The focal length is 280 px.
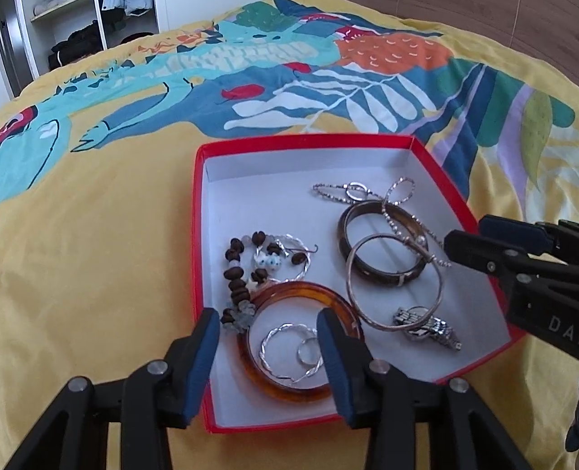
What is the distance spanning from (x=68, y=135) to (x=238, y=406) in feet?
1.43

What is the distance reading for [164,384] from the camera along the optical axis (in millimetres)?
66

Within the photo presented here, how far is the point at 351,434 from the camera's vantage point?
12.1 cm

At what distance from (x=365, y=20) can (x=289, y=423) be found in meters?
0.84

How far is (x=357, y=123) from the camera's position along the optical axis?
1.014ft

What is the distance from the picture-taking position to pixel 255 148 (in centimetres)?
22.3

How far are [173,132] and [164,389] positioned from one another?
28.2cm

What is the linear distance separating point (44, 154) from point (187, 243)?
1.070 feet

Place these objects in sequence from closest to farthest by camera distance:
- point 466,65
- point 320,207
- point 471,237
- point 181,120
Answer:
point 471,237 < point 320,207 < point 181,120 < point 466,65

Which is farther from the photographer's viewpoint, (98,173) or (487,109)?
(487,109)

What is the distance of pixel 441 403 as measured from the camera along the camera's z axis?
0.205 feet

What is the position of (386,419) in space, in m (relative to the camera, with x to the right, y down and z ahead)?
(0.025, 0.045, 0.054)

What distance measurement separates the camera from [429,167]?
22.9cm

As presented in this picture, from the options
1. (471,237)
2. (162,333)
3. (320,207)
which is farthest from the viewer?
(320,207)

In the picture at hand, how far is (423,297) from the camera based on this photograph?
0.583ft

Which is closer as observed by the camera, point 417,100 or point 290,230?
point 290,230

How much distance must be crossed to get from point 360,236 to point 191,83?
372 mm

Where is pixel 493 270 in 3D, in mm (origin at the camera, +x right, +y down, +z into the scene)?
(99, 16, 107)

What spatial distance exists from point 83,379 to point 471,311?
22.7 cm

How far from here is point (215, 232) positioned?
203 millimetres

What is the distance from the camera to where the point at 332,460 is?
4.37 inches

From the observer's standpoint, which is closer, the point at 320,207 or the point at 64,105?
the point at 320,207

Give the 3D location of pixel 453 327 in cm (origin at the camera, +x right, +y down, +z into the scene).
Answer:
(11.8, 6.4, 16.4)
